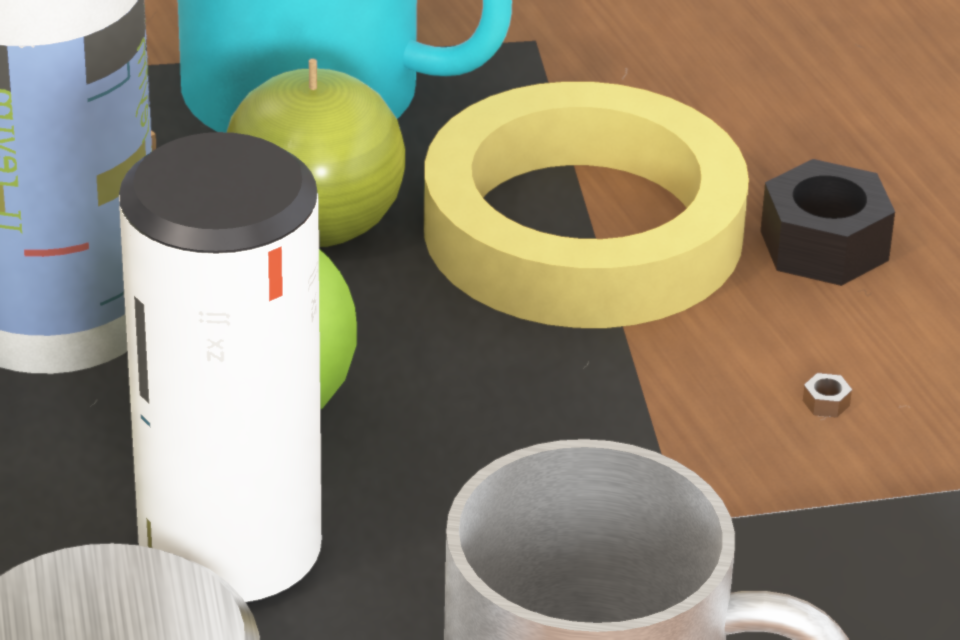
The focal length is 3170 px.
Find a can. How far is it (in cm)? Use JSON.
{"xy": [225, 357], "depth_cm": 85.0}
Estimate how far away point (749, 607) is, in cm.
77.7
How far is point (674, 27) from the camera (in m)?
1.161
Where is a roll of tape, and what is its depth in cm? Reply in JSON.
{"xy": [575, 266], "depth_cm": 100.4}
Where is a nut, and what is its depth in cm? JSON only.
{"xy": [827, 222], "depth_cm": 103.2}
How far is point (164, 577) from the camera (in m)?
0.868
